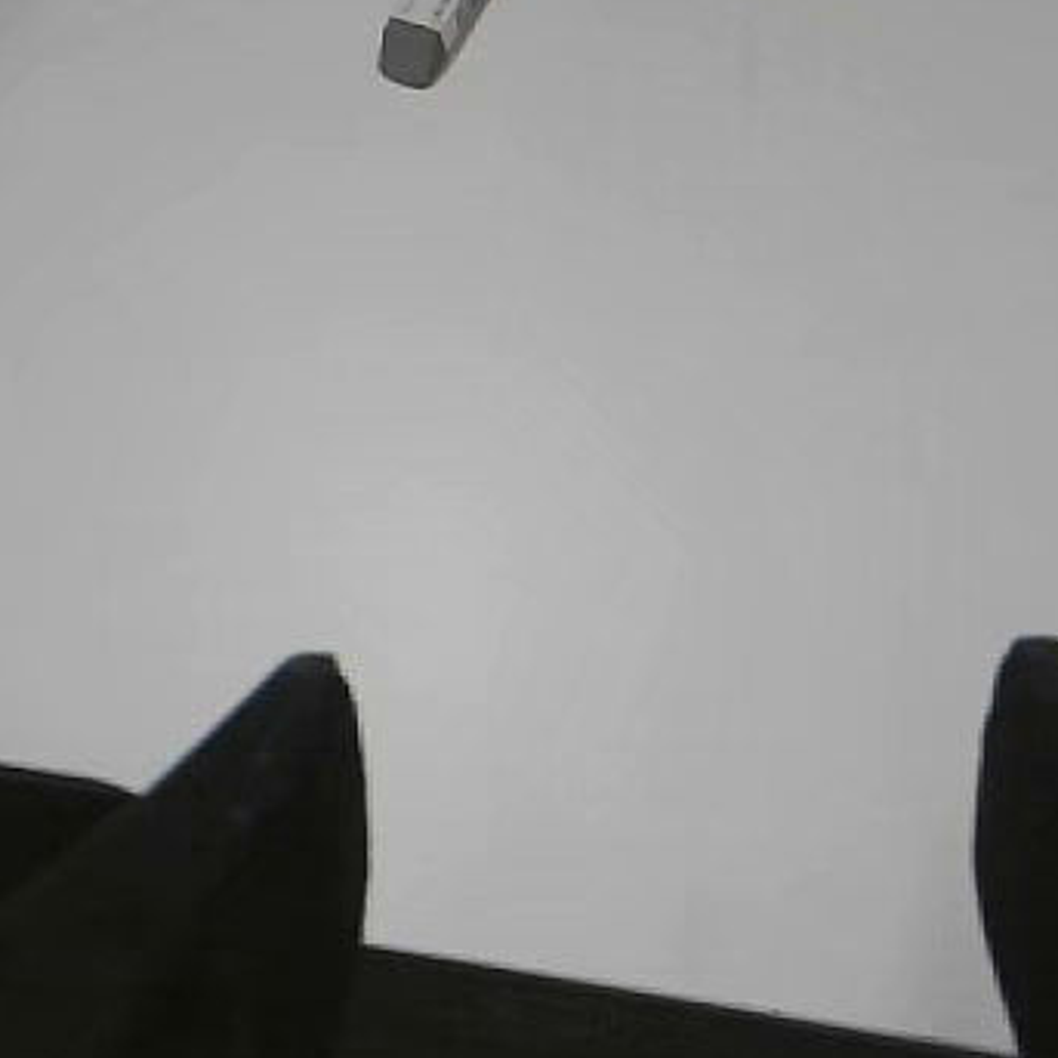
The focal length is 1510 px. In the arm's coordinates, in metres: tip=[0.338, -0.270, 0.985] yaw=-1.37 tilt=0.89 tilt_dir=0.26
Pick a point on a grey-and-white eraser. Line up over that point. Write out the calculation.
Grey-and-white eraser: pixel (442, 10)
Spot straight below the gripper: (736, 1032)
Error right in the image ≈ -0.071 m
Error up in the image ≈ 0.256 m
Image right, in the arm's axes = (cos(yaw), sin(yaw)) = (cos(-1.37), sin(-1.37)) = (0.199, -0.980)
Image up, in the arm's axes = (-sin(yaw), cos(yaw)) = (0.980, 0.199)
Move = error right * image right + error up * image up = -0.071 * (0.199, -0.980) + 0.256 * (0.980, 0.199) = (0.237, 0.121) m
New position = tip + move = (0.338, -0.270) + (0.237, 0.121) = (0.575, -0.149) m
Length of the move = sqrt(0.237^2 + 0.121^2) = 0.266 m
Lined up before moving (within 0.02 m)? 0.266 >= 0.02, so no
